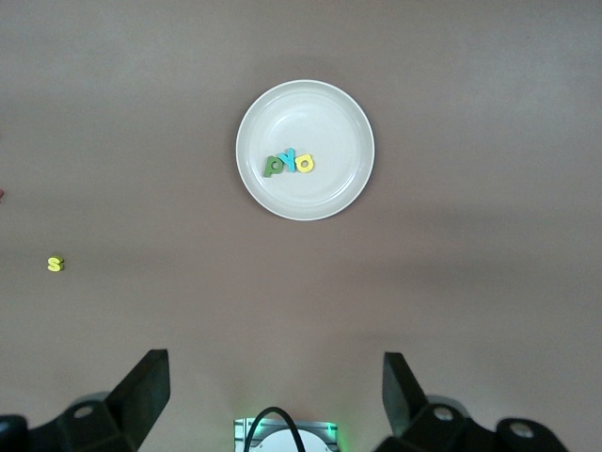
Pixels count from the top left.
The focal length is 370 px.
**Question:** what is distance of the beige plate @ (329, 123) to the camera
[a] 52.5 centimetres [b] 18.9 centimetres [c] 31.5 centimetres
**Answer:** [a] 52.5 centimetres

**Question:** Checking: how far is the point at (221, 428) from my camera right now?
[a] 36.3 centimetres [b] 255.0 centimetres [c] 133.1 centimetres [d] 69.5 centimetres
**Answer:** [d] 69.5 centimetres

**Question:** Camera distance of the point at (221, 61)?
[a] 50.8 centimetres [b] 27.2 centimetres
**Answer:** [a] 50.8 centimetres

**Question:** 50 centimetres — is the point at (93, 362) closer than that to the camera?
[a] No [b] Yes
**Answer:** [a] No

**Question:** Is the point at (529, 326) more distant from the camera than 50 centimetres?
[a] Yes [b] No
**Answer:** [a] Yes

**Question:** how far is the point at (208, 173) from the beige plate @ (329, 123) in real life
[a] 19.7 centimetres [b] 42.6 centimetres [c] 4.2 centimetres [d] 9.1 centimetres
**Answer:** [a] 19.7 centimetres

